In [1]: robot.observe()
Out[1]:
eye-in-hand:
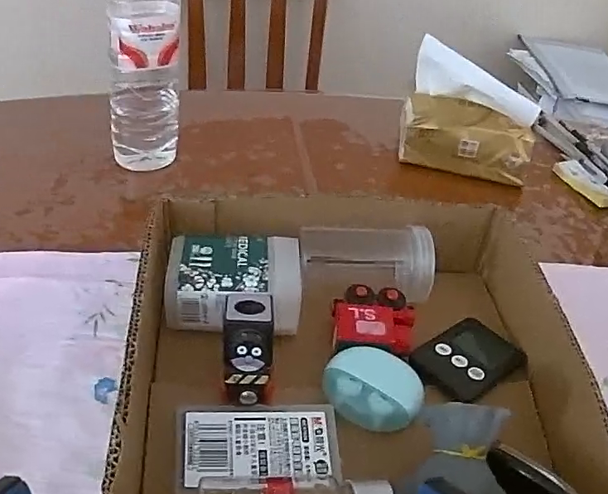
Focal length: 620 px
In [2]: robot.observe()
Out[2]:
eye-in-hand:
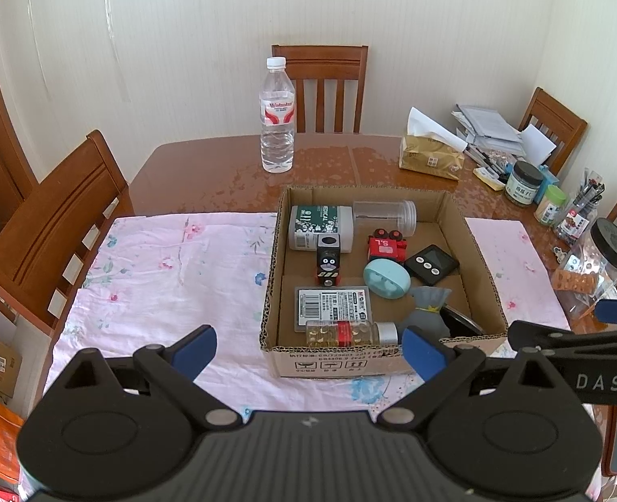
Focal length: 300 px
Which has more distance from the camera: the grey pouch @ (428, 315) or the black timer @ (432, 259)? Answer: black timer
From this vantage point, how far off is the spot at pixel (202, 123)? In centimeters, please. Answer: 124.1
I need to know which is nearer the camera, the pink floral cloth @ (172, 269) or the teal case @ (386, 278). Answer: teal case
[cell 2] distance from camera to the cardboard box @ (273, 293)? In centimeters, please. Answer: 30.1
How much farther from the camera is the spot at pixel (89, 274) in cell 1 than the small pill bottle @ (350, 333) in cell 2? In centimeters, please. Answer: 15.3
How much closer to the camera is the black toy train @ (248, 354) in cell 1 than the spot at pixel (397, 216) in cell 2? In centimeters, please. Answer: 8.4
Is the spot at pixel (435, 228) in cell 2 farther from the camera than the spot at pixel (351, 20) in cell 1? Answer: Nope
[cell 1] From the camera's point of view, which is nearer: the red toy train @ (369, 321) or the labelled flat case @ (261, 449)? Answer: labelled flat case
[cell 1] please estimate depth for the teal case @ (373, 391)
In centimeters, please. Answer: 33.1
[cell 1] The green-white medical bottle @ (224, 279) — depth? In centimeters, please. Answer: 36.4
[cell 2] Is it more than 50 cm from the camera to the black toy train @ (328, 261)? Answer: Nope
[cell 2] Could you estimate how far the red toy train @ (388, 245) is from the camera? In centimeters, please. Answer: 37.7
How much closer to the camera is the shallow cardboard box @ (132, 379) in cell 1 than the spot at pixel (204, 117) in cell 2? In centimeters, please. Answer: 93.2
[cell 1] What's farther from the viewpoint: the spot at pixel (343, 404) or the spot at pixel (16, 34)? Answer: spot at pixel (16, 34)
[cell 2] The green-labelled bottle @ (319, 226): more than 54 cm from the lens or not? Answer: Nope
